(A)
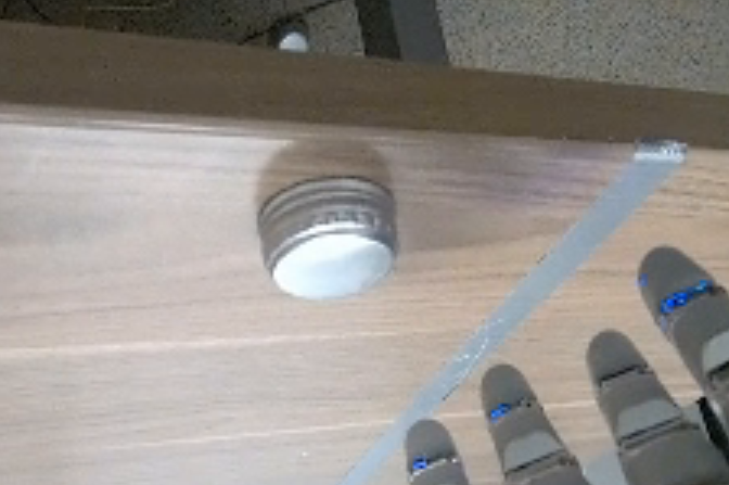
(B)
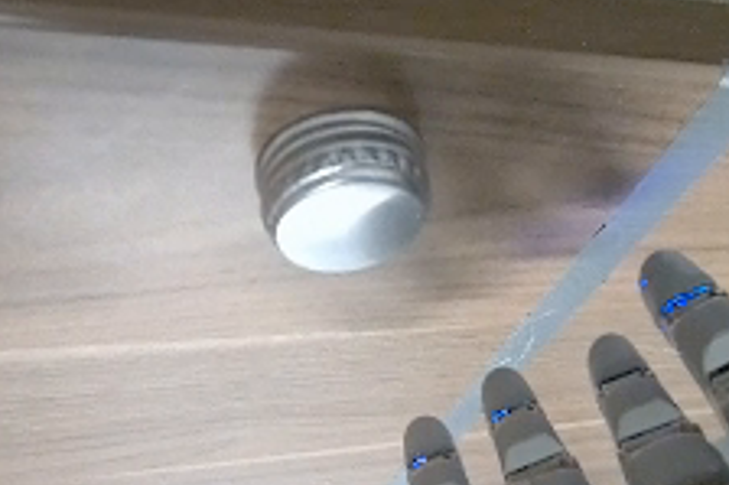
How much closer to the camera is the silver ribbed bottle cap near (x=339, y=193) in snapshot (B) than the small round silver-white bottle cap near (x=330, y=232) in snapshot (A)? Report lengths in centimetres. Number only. 3.7
